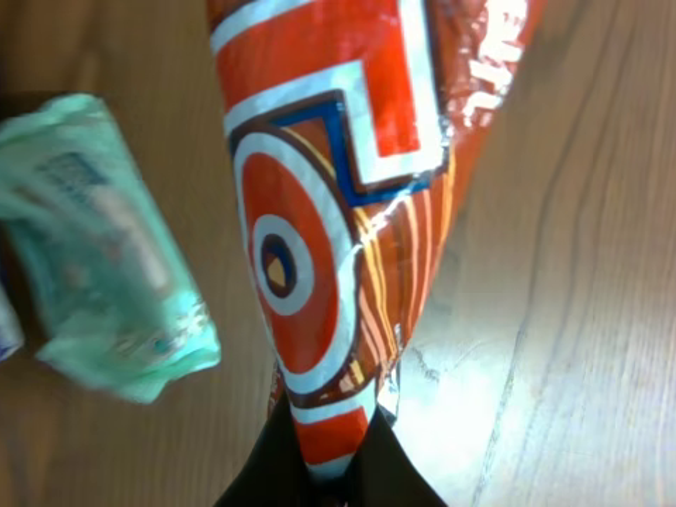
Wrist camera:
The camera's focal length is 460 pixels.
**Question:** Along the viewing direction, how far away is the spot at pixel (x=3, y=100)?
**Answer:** roughly 18.0 cm

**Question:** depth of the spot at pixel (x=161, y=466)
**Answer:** roughly 20.1 cm

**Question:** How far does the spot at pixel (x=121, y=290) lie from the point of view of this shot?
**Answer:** roughly 16.0 cm

